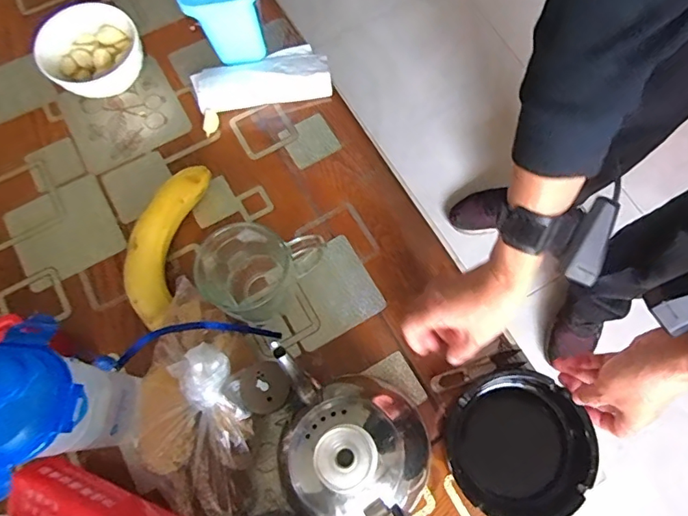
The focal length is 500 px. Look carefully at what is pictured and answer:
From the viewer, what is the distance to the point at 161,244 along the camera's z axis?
55.0cm

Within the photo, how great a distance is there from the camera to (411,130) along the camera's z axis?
1.190m

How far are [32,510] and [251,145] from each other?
0.420m

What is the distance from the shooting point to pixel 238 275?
1.785 feet

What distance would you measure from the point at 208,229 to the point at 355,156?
0.631 ft

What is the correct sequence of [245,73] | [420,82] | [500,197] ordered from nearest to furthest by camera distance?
[245,73] → [500,197] → [420,82]

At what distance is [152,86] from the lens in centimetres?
66.0

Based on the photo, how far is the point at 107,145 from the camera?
0.636 metres

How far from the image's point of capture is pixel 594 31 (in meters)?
0.285

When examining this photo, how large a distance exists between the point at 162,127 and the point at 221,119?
7.8cm

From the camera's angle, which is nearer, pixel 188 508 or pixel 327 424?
pixel 327 424

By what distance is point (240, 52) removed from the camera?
0.628 meters

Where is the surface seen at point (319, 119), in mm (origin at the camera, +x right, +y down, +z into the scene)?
(-29, -170, 619)

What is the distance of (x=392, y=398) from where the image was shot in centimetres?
45.8

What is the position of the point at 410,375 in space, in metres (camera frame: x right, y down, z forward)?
(0.071, 0.122, 0.517)

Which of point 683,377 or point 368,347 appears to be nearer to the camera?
point 683,377

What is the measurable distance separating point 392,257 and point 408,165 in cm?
63.5

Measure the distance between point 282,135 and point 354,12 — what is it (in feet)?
2.716

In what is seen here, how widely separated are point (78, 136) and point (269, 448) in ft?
1.457

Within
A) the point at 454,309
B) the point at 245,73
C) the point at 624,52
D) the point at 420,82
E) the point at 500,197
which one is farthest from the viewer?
the point at 420,82

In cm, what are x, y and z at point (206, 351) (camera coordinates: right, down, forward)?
(-11.9, 8.2, 44.6)

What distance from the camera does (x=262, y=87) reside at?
620 mm

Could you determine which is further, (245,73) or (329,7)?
(329,7)
